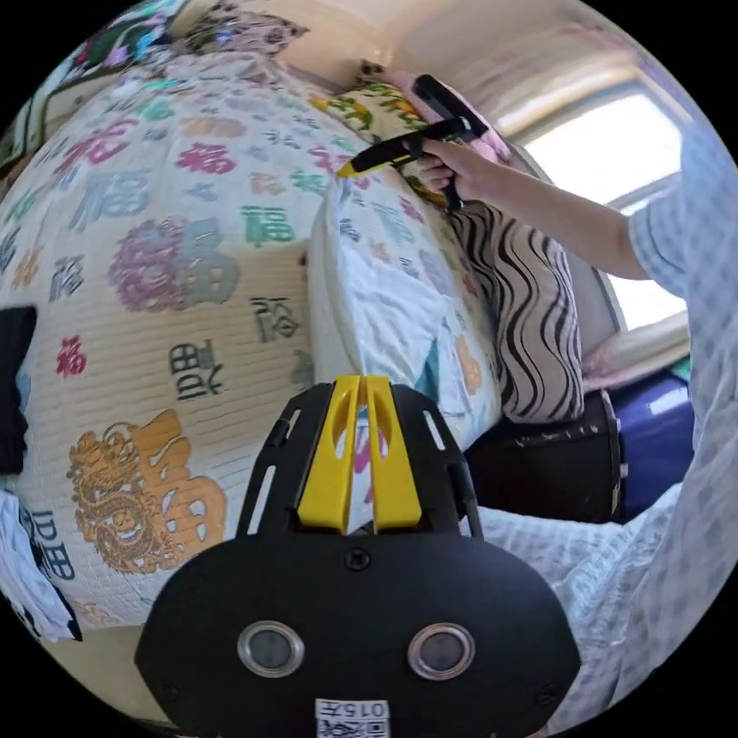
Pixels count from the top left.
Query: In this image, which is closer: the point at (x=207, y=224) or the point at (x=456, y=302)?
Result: The point at (x=207, y=224)
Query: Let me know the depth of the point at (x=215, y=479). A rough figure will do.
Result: 25 centimetres
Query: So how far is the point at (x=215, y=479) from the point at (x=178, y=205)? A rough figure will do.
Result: 45 centimetres
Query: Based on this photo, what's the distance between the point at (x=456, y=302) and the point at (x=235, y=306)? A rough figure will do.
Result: 72 centimetres
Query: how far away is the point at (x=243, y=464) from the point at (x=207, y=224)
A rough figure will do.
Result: 39 centimetres
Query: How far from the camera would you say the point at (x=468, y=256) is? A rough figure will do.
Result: 110 centimetres
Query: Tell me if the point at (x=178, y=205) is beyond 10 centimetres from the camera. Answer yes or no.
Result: Yes
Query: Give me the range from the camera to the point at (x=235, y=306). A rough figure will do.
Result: 32 centimetres
